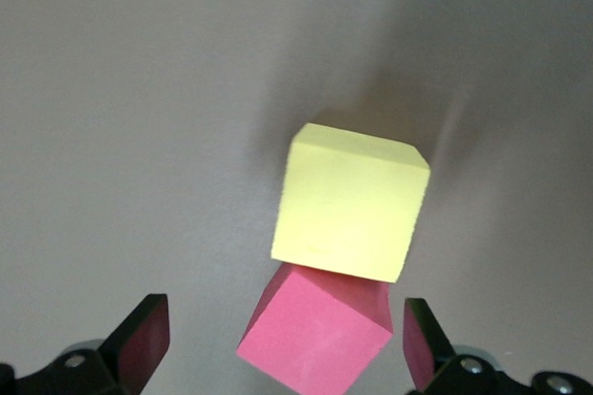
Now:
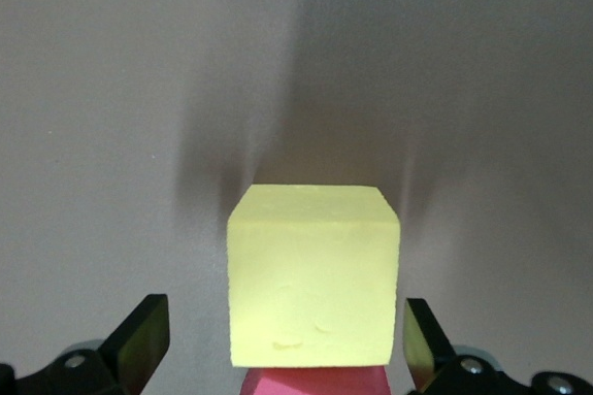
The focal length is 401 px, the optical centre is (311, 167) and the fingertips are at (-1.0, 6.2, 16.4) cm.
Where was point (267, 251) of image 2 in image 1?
[318, 171]
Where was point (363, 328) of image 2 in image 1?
[381, 249]
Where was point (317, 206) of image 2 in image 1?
[362, 147]
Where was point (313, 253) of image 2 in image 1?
[354, 180]
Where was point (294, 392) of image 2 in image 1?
[315, 288]
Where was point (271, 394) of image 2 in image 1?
[297, 286]
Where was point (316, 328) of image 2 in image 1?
[343, 241]
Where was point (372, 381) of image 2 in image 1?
[378, 297]
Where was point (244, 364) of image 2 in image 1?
[280, 258]
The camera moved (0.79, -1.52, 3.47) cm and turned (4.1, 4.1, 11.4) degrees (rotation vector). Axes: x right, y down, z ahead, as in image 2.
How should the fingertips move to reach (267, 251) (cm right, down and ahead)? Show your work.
Same point in image 1: (318, 171)
Lens distortion: small
Without the rotation = (318, 171) rotated by (-4.1, -4.1, -11.4) degrees = (293, 201)
Parallax in y = 201 - 251 = -50 px
Pixels from centre = 201 - 167 = 34 px
Depth = (focal length × move down - pixels from centre × move ahead) / parallax = (401 × (-1.52) - 34 × 3.47) / (-50) = (-609.52 - 117.98) / (-50) = -727.5 / (-50) = 14.6 cm
Right of the camera = (x - centre x) × depth / focal length = (267 - 311) × 14.6 / 401 = -1.6 cm
Down from the camera = (y - centre y) × depth / focal length = (251 - 167) × 14.6 / 401 = 3.1 cm
Offset = (right, down, depth) - fingertips = (-1.6, 3.1, 14.6) - (-1.0, 6.2, 16.4) = (-0.6, -3.1, -1.8) cm
Between the fingers? no
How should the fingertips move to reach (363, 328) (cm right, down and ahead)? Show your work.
Same point in image 1: (381, 249)
Lens distortion: small
Without the rotation = (381, 249) rotated by (-4.1, -4.1, -11.4) degrees = (370, 265)
Parallax in y = 265 - 328 = -63 px
Pixels from centre = 265 - 167 = 98 px
Depth = (focal length × move down - pixels from centre × move ahead) / parallax = (401 × (-1.52) - 98 × 3.47) / (-63) = (-609.52 - 340.06) / (-63) = -949.58 / (-63) = 15.1 cm
Right of the camera = (x - centre x) × depth / focal length = (363 - 311) × 15.1 / 401 = 2.0 cm
Down from the camera = (y - centre y) × depth / focal length = (328 - 167) × 15.1 / 401 = 6.1 cm
Offset = (right, down, depth) - fingertips = (2.0, 6.1, 15.1) - (-1.0, 6.2, 16.4) = (3.0, -0.1, -1.3) cm
Between the fingers? maybe
